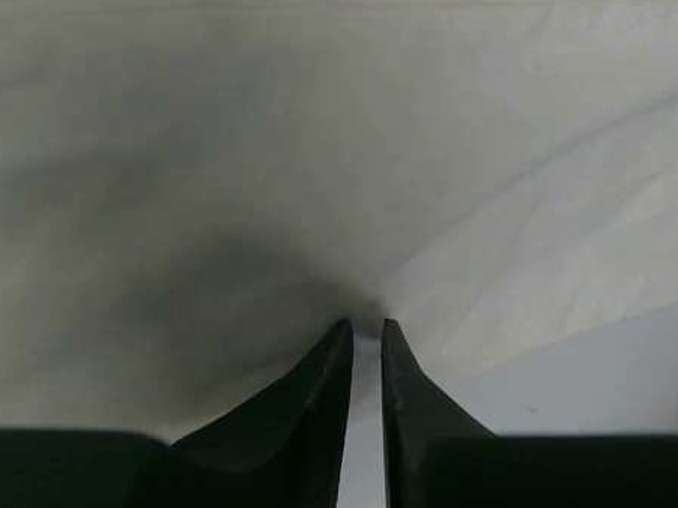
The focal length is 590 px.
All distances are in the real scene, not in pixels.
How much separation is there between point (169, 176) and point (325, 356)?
0.148 feet

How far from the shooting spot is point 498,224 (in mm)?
155

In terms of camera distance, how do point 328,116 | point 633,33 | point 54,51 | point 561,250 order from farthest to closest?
point 561,250
point 633,33
point 328,116
point 54,51

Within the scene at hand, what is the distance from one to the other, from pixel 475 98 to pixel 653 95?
0.060 m

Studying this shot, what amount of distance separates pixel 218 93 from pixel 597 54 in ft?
0.293

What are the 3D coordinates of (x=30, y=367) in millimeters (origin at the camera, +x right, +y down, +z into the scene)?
(-57, 21, 113)

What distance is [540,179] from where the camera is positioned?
0.152m

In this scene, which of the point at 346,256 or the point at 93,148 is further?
the point at 346,256

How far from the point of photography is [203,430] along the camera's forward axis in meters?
0.082

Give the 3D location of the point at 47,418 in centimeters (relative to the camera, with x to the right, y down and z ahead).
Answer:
(-5.8, 3.3, 12.1)

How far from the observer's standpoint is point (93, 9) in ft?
0.280

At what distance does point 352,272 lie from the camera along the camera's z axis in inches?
5.51

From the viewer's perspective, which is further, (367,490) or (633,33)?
(367,490)

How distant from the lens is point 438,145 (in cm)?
12.9

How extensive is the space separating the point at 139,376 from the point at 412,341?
0.241 feet

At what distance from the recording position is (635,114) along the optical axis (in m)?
0.153

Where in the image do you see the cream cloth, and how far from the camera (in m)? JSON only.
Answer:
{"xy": [357, 122], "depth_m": 0.116}

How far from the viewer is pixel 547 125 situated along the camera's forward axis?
141mm
